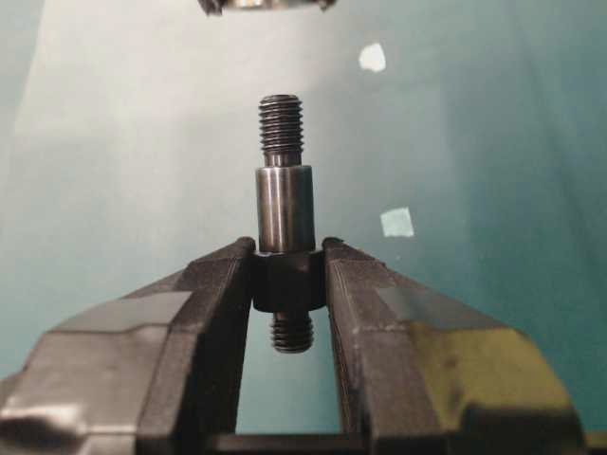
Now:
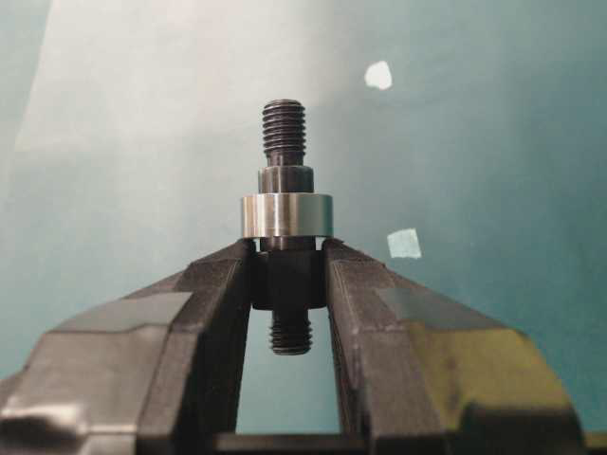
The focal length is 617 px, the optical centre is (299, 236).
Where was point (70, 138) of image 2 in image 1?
[68, 123]
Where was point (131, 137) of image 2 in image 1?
[128, 122]
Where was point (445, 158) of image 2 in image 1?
[437, 140]
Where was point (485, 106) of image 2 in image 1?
[476, 88]
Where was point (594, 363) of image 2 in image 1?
[581, 338]
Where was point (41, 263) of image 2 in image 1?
[41, 246]
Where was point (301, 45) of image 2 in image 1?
[295, 29]
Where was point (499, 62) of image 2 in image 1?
[490, 44]
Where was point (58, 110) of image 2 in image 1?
[55, 95]
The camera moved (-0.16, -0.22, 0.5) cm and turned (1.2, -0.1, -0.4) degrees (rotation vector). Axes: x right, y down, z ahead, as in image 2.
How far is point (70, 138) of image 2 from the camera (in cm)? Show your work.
Same point in image 1: (68, 123)
Lens distortion: small
Corrected for the turn = (68, 123) rotated by (-1.2, 0.1, 0.4) degrees = (71, 135)
Parallax in y = 135 - 138 = -3 px, too small to triangulate
Depth ≈ 30.7 cm
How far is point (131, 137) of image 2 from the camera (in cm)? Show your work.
Same point in image 1: (128, 122)
Lens distortion: small
Corrected for the turn = (128, 122) rotated by (-1.2, 0.1, 0.4) degrees = (131, 134)
Parallax in y = 134 - 137 = -3 px, too small to triangulate
Depth ≈ 29.9 cm
